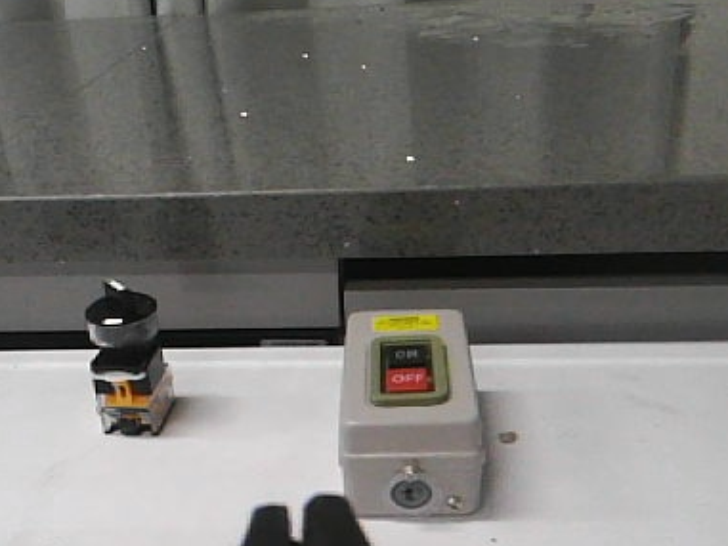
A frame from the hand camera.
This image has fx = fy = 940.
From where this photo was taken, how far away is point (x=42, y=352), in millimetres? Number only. 538
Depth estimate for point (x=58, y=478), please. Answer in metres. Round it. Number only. 0.43
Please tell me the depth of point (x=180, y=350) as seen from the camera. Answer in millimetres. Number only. 536
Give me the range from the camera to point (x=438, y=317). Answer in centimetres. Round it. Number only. 45
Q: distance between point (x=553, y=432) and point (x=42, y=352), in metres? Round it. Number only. 0.29
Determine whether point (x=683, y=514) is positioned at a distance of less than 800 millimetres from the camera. yes
